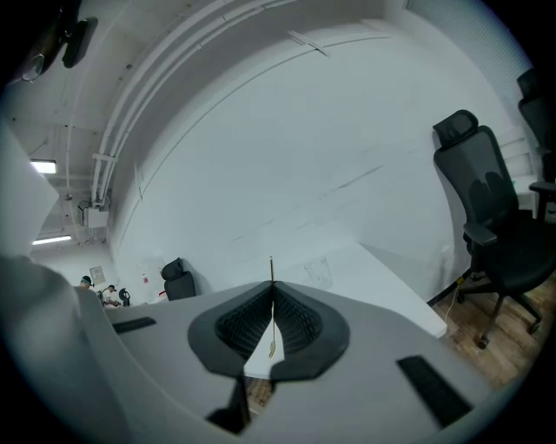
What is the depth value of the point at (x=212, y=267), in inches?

37.6

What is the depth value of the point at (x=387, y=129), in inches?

21.6

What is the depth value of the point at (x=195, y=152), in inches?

36.3

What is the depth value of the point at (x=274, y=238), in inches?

31.1

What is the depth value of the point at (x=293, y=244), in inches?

29.9

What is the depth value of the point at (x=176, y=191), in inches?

40.0

